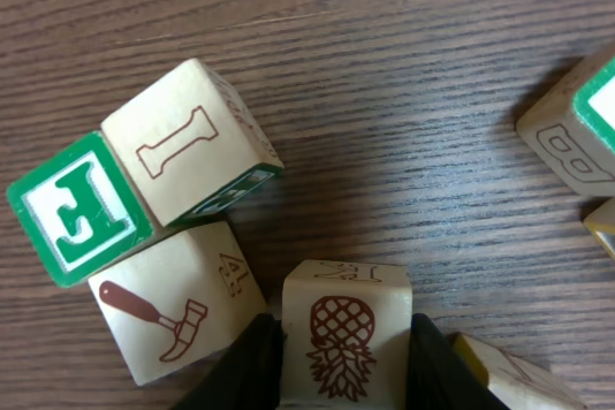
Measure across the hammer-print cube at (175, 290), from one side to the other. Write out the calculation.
Physical span ≈ 3.0 cm
Edges: (154, 245), (206, 354)
Apparent span = √((206 − 154)² + (354 − 245)²) = 121 px
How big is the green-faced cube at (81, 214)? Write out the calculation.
Physical span ≈ 3.0 cm
Edges: (49, 160), (110, 263)
Apparent span = √((110 − 49)² + (263 − 160)²) = 120 px
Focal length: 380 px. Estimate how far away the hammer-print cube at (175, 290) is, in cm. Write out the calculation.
Distance = focal length × physical span / apparent span = 380 × 3.0 / 121 = 9.4 cm
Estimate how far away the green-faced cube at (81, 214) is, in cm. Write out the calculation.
Distance = focal length × physical span / apparent span = 380 × 3.0 / 120 = 9.5 cm
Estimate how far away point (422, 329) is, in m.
0.083
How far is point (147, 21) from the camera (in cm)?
12.0
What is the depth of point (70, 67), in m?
0.123
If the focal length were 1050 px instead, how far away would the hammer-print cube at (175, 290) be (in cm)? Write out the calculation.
Distance = focal length × physical span / apparent span = 1050 × 3.0 / 121 = 26.0 cm
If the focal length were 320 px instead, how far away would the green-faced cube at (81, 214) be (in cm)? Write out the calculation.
Distance = focal length × physical span / apparent span = 320 × 3.0 / 120 = 8.0 cm
